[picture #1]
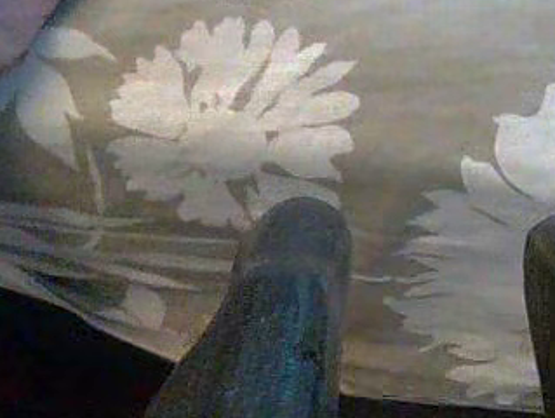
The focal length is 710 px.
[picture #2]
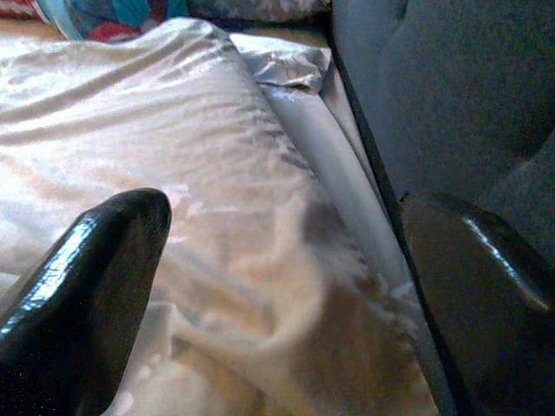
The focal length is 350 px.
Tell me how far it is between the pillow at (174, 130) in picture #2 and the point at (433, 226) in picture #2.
276 millimeters.
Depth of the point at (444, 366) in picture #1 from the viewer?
321 millimeters.
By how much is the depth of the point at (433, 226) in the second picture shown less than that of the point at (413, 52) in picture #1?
155 millimeters.
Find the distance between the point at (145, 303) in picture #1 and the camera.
382 millimeters.
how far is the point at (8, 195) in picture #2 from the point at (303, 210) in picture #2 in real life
223 millimeters.
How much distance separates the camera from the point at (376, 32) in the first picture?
247 millimeters.
